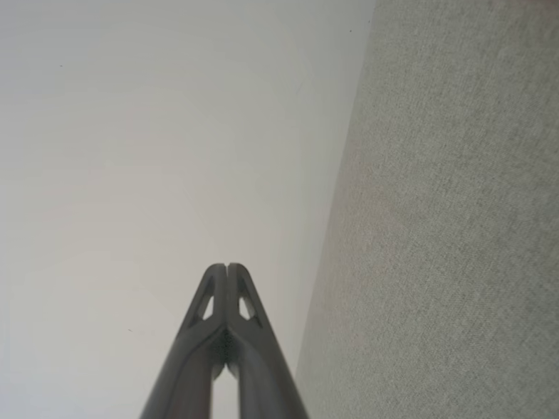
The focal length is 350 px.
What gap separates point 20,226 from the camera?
0.537 metres

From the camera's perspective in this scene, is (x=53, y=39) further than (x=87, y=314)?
No

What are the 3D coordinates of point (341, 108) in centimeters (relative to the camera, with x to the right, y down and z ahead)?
(9.4, -15.9, 59.0)

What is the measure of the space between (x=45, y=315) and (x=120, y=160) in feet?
1.161

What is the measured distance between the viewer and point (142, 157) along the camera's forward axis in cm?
55.4

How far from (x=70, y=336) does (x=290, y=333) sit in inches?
18.22

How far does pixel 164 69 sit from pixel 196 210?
22.9 cm

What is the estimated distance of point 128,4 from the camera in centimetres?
47.4

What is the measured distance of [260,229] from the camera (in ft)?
2.142

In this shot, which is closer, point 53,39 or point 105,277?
point 53,39

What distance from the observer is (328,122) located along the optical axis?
59.5 centimetres

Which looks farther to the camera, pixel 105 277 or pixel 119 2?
pixel 105 277

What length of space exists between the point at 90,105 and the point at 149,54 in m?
0.117

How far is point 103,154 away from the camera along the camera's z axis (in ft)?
1.759

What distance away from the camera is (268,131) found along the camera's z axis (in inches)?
22.96

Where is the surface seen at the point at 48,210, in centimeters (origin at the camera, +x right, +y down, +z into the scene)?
(-38.9, -0.1, 54.0)

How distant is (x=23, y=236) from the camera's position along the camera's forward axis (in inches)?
21.37

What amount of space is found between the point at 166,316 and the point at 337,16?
23.44 inches

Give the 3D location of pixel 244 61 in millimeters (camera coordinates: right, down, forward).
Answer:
(-54, -219, 535)

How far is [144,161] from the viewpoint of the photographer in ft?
1.828

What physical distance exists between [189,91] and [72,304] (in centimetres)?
45.0
